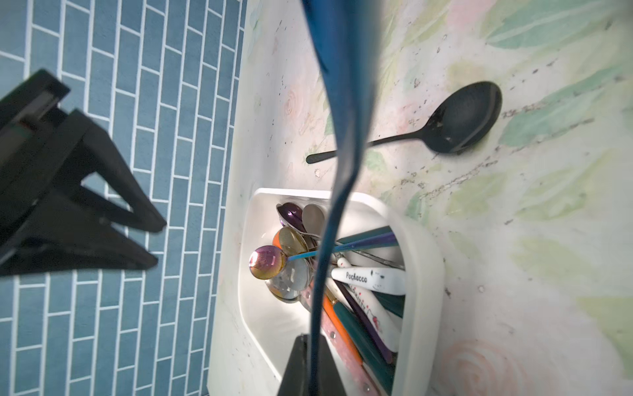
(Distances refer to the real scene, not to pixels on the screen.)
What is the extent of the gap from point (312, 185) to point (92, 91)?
1.783ft

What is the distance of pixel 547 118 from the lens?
12.2 centimetres

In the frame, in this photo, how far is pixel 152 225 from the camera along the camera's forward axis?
0.157 meters

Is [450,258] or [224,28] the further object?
[224,28]

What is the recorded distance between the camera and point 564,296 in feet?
0.365

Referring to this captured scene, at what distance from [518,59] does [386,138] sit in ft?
0.298

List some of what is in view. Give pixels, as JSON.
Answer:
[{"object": "blue spoon", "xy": [345, 102]}]

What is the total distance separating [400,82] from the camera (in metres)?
0.197

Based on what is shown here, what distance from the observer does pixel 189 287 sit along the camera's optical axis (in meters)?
0.620

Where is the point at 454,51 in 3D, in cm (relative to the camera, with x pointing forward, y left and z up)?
(16.3, -10.6, 10.9)

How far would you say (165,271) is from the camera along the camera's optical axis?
1.916ft

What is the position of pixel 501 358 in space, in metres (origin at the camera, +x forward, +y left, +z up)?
(0.129, -0.112, -0.080)

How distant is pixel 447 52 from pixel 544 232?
0.133 m

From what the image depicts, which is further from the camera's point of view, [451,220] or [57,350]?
[57,350]

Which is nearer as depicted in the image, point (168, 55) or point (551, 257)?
point (551, 257)

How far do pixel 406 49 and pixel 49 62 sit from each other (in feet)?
2.174

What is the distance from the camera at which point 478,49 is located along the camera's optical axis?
151 millimetres

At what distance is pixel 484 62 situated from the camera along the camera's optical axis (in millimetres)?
148
